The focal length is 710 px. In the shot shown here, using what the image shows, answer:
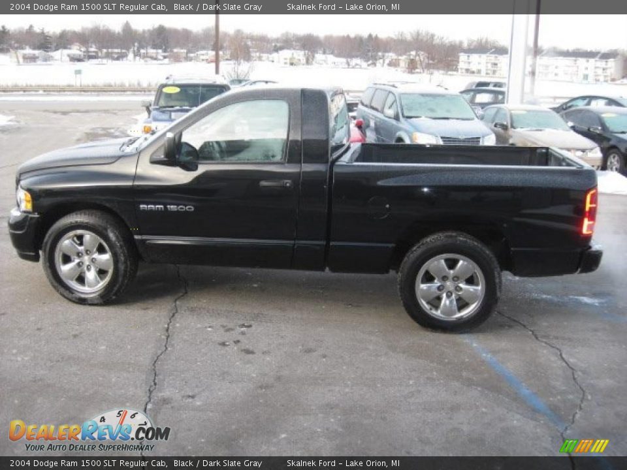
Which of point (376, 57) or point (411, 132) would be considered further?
point (376, 57)

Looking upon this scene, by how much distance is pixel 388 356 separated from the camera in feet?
16.5

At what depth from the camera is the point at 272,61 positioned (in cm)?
7475

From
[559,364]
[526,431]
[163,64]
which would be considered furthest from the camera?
[163,64]

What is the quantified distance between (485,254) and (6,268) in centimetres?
456

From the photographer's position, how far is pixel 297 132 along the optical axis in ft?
18.3

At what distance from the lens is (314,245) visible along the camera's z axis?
5570 mm

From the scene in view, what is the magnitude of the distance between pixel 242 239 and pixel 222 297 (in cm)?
79

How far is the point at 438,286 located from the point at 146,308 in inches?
94.6

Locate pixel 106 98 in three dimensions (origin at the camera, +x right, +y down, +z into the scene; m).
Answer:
(-10.99, -7.25, 37.38)

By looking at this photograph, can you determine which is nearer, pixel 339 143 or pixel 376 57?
pixel 339 143

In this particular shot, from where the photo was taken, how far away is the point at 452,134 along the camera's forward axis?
1284 centimetres

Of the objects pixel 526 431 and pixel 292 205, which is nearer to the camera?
pixel 526 431

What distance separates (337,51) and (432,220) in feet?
237

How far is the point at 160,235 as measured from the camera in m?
5.73

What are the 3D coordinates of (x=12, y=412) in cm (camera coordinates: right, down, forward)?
(-174, 103, 409)

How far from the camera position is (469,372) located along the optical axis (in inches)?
189

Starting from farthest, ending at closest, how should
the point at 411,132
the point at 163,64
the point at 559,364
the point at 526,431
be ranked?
the point at 163,64 → the point at 411,132 → the point at 559,364 → the point at 526,431

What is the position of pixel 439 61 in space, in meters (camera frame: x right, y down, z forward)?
(10.08, -13.96, 56.53)

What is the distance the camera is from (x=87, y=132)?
831 inches

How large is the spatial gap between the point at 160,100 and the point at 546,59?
59855 mm

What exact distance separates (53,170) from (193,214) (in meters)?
1.26

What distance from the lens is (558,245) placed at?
540 centimetres
